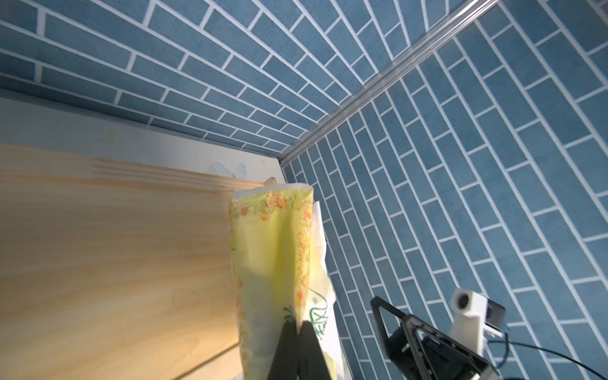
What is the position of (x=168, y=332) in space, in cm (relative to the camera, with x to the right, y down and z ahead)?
(-9.3, 8.7, 15.4)

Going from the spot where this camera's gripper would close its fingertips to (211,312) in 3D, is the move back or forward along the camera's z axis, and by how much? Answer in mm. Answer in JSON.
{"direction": "forward", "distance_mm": 86}

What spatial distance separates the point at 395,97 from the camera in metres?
0.572

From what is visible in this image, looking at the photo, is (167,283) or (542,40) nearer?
(167,283)

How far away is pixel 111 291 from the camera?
0.456ft

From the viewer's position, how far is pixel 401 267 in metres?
0.573

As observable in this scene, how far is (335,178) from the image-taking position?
683mm

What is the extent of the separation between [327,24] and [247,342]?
483 millimetres

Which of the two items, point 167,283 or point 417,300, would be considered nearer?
point 167,283

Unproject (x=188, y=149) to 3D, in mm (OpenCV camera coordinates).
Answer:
(-246, -113, 482)

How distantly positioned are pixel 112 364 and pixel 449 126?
65.7 cm

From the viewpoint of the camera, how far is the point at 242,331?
0.092 m

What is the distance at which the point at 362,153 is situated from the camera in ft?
2.072

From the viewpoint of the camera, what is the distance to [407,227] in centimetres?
56.2

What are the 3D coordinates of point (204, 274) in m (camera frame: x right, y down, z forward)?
(-0.082, 0.058, 0.188)

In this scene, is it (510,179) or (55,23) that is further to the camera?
(510,179)

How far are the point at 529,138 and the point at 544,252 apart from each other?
0.697 ft

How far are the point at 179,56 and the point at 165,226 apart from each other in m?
0.309

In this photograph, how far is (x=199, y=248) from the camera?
193 mm

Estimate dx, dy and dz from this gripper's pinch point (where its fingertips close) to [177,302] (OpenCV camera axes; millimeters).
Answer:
(-92, 21, 69)

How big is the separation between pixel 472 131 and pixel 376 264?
1.249ft

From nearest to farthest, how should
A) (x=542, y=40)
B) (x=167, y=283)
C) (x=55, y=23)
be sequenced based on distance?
1. (x=167, y=283)
2. (x=55, y=23)
3. (x=542, y=40)

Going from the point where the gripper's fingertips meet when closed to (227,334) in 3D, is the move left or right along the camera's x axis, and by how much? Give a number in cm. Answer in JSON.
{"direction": "left", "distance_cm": 6.0}

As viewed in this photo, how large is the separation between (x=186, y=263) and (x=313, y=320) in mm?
134

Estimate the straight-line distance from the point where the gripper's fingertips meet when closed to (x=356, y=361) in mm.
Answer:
707

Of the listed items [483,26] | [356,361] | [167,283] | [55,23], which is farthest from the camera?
[356,361]

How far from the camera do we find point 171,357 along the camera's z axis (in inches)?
5.91
